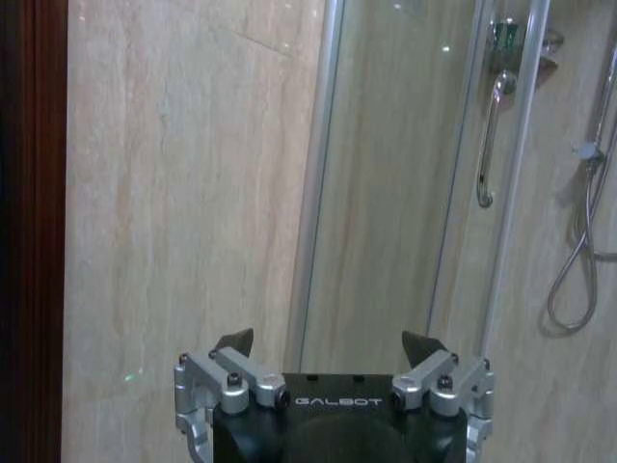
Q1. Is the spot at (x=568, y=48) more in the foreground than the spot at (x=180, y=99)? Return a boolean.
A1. False

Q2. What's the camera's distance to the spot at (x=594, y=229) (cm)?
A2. Measured from the camera, the spot at (x=594, y=229) is 105.8 centimeters away.

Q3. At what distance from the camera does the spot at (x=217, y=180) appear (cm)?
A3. The z-distance from the camera to the spot at (x=217, y=180) is 70.3 centimeters.

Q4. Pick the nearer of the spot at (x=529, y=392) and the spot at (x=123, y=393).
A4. Looking at the spot at (x=529, y=392) and the spot at (x=123, y=393), the camera sits closer to the spot at (x=123, y=393).

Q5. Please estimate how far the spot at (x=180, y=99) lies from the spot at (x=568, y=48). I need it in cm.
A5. The Euclidean distance from the spot at (x=180, y=99) to the spot at (x=568, y=48) measures 135.1 centimeters.

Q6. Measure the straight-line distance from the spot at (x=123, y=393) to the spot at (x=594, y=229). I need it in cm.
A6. A string stretched from the spot at (x=123, y=393) to the spot at (x=594, y=229) would measure 143.5 centimeters.

